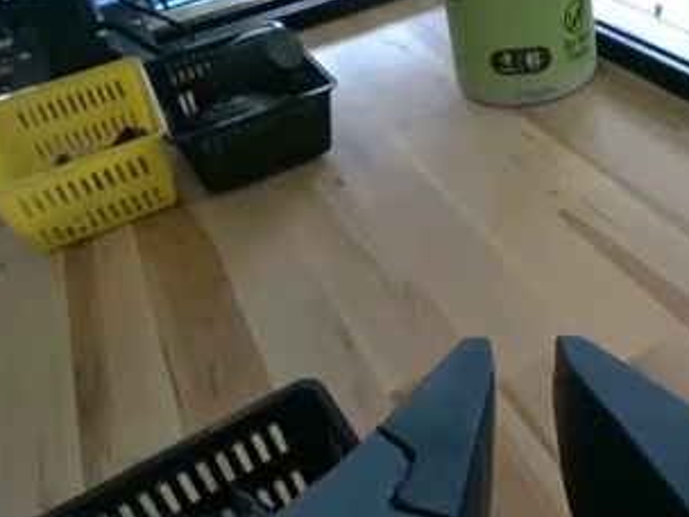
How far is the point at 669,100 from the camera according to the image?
18.58 inches

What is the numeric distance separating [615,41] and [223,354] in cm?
36.6

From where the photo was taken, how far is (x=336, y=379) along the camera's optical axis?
349 mm

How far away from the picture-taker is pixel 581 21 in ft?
1.58

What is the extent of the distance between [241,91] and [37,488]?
29.0 centimetres

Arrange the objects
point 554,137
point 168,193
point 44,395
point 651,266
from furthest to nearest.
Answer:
1. point 168,193
2. point 554,137
3. point 44,395
4. point 651,266

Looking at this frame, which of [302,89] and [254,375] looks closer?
[254,375]

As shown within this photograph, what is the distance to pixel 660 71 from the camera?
1.584ft

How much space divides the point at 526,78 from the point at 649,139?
0.10m

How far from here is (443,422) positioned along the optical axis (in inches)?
2.95

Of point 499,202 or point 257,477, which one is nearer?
point 257,477

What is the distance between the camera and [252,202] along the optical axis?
492 millimetres

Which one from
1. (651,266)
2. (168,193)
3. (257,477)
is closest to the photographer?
(257,477)

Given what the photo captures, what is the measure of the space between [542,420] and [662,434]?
24.1cm

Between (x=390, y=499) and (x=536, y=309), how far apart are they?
30.4 cm

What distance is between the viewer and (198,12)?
2.514 feet

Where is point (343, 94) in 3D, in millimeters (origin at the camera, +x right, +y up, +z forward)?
(1, 131, 589)

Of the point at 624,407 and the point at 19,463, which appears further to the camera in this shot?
the point at 19,463

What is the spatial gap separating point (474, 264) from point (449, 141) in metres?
0.14

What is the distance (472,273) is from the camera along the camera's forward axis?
384mm

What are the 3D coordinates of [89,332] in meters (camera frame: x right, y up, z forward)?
(-0.135, -0.039, 0.424)

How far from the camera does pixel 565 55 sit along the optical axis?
488 mm

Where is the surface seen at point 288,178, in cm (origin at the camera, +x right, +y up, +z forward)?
(-3.5, 5.5, 50.5)
